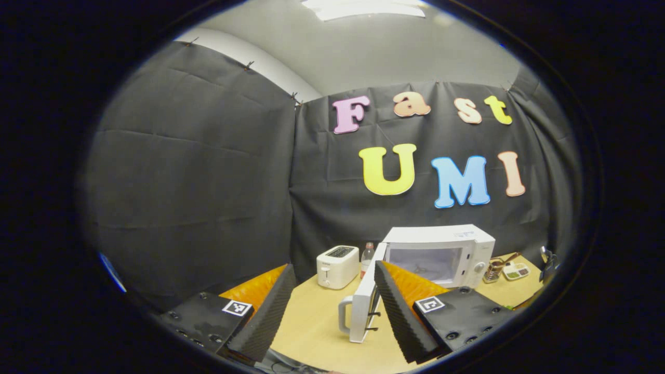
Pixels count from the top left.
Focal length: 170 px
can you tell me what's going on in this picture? a gripper with two black and orange fingers is in front of a wooden table with a toaster and an open white microwave, with colorful letters spelling "fast umi" on a black curtain behind.
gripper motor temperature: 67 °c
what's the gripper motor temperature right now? 67 °c
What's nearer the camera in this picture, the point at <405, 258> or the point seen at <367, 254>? Looking at the point at <405, 258> and the point seen at <367, 254>, what sits nearer the lens is the point at <405, 258>.
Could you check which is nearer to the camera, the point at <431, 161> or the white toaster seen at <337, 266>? Between the point at <431, 161> and the white toaster seen at <337, 266>, the lens is nearest to the white toaster seen at <337, 266>.
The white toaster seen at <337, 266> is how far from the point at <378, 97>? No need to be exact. The direct distance between the point at <378, 97> and the white toaster seen at <337, 266> works out to 125 cm.
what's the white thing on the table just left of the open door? it's a white toaster.
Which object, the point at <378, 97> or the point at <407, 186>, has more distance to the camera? Depth comparison of the point at <378, 97> and the point at <407, 186>: the farther is the point at <378, 97>.
